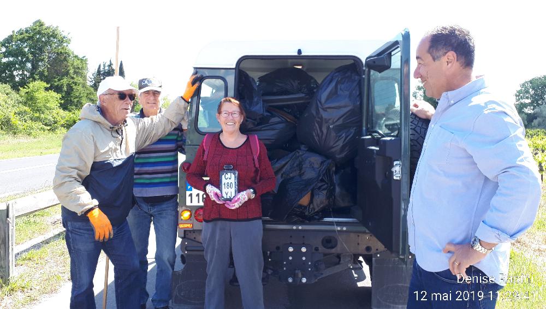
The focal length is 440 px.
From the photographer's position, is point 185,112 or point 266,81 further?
point 266,81

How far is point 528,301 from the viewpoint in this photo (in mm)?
4078

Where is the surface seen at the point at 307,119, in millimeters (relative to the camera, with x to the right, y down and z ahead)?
(315, -315, 4027)

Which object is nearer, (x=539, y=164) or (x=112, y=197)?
(x=112, y=197)

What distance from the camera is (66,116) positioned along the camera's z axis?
135ft

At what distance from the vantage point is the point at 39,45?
197ft

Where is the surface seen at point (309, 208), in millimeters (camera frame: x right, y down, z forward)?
(315, 466, 3850)

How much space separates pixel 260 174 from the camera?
3.63 meters

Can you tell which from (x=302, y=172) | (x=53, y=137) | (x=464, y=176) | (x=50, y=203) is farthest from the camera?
(x=53, y=137)

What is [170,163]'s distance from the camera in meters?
4.14

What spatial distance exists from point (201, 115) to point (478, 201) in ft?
8.68

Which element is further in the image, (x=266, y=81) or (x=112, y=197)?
(x=266, y=81)

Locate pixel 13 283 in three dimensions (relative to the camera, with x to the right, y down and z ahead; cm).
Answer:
(-262, 131, 449)

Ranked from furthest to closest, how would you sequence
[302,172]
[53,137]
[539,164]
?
[53,137]
[539,164]
[302,172]

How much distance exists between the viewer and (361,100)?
3.90 meters

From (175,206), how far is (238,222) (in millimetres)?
919

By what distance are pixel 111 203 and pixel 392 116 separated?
219 centimetres

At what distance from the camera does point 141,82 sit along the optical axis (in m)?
4.27

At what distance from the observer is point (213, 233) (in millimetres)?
3529

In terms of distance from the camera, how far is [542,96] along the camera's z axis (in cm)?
5616

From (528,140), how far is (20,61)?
197 ft

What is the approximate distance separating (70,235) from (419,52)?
2635mm

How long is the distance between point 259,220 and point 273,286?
1.68m
